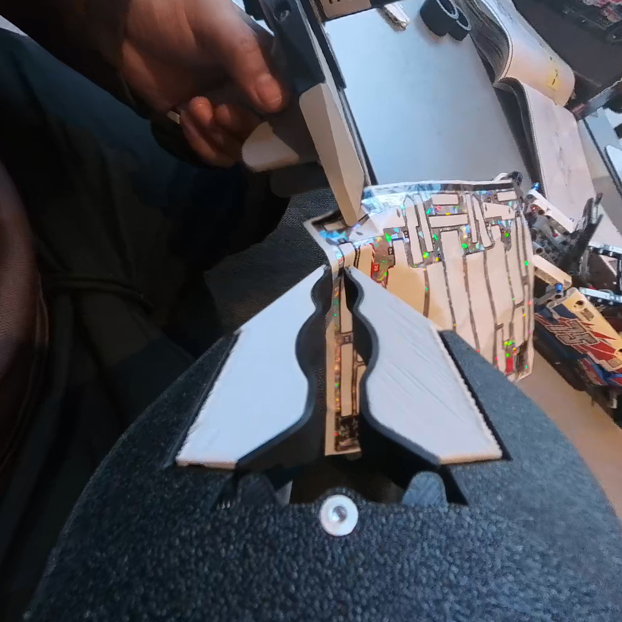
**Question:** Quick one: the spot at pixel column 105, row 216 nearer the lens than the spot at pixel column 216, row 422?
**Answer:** no

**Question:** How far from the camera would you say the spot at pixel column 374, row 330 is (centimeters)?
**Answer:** around 9.6 centimetres

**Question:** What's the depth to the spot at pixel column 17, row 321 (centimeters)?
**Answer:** around 18.4 centimetres

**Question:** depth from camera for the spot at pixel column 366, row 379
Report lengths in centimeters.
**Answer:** around 8.2 centimetres

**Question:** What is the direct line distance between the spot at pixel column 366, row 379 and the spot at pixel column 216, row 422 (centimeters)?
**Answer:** around 3.5 centimetres

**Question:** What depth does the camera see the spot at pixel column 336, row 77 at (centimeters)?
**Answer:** around 19.8 centimetres

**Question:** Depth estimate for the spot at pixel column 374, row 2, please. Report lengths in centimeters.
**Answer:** around 19.7 centimetres

